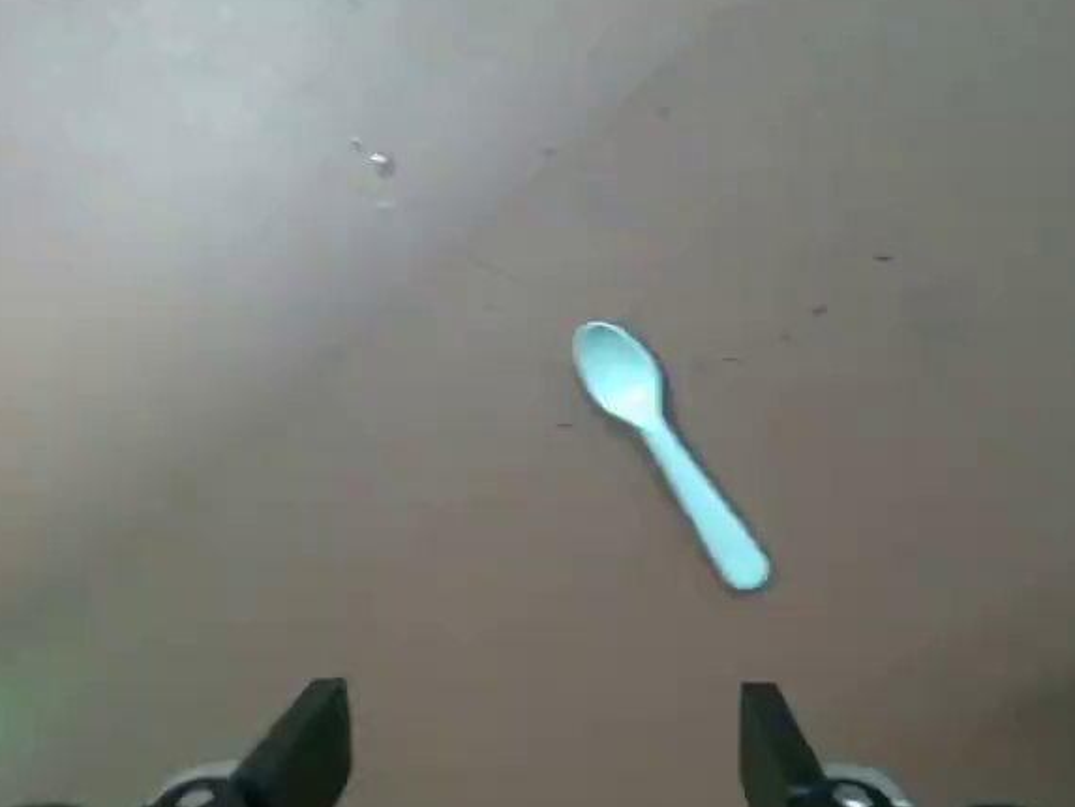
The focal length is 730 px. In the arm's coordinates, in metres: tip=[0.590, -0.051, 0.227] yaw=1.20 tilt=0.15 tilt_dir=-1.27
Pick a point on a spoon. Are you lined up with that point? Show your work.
Spoon: pixel (665, 455)
Where the gripper would land: (624, 459)
Offset right in the image ≈ 0.021 m
Offset up in the image ≈ 0.004 m
Image right, in the arm's axes = (cos(yaw), sin(yaw)) = (cos(1.20), sin(1.20)) = (0.362, 0.932)
Image up, in the arm's axes = (-sin(yaw), cos(yaw)) = (-0.932, 0.362)
Move = offset right × image right + offset up × image up = 0.021 × (0.362, 0.932) + 0.004 × (-0.932, 0.362) = (0.004, 0.021) m
Goal = tip + move = (0.590, -0.051) + (0.004, 0.021) = (0.594, -0.030) m
Distance to move = √(0.004² + 0.021²) = 0.021 m
Lined up (within 0.02 m)? 0.021 ≥ 0.02, so no
